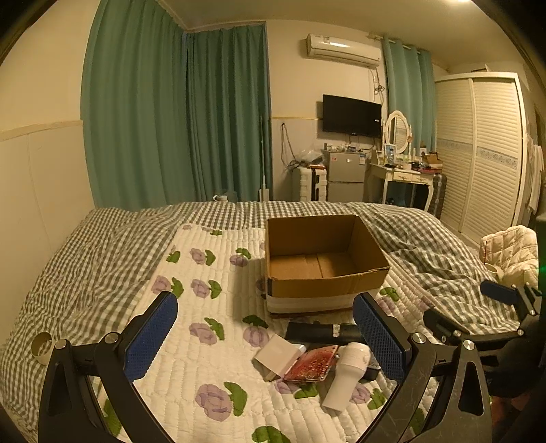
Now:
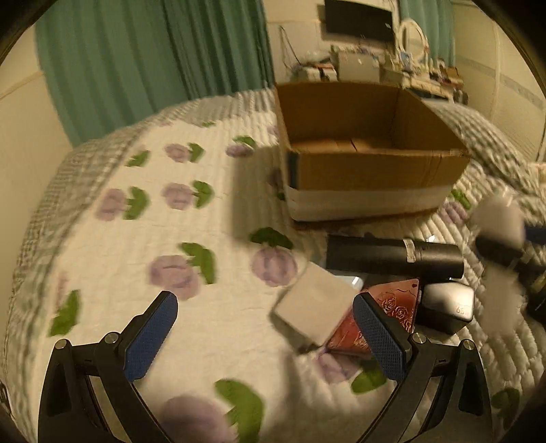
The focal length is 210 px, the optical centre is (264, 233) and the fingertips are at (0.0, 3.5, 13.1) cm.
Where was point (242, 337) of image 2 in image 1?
[236, 367]
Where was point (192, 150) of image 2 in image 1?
[207, 256]
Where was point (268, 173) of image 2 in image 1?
[257, 280]
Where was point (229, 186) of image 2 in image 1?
[231, 286]
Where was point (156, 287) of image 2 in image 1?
[194, 336]
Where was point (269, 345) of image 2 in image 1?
[250, 373]
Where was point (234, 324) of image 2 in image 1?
[233, 361]
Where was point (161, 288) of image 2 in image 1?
[198, 338]
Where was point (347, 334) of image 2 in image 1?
[294, 372]
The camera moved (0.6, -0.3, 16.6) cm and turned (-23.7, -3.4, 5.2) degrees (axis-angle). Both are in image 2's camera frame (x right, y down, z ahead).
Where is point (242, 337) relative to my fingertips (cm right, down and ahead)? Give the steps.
Same point in image 1: (236, 367)
Lens distortion: too large to triangulate
Depth ≈ 14.2 cm
Right of the camera ≈ -1.7 cm
Down from the camera ≈ 7.7 cm
Offset = (right, down, depth) - fingertips = (-1.7, 7.7, 14.2) - (0.0, 3.5, 13.1) = (-1.7, 4.2, 1.1) cm
Would the fingertips close on that exact spot? no
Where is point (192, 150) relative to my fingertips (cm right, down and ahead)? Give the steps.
Same point in image 1: (207, 256)
Lens distortion: too large to triangulate
Depth ≈ 30.6 cm
Right of the camera ≈ -11.6 cm
Down from the camera ≈ -13.3 cm
Offset = (right, down, depth) - fingertips = (-11.6, -13.3, 30.6) - (0.0, 3.5, 13.1) = (-11.6, -16.8, 17.5) cm
Would the fingertips close on that exact spot? no
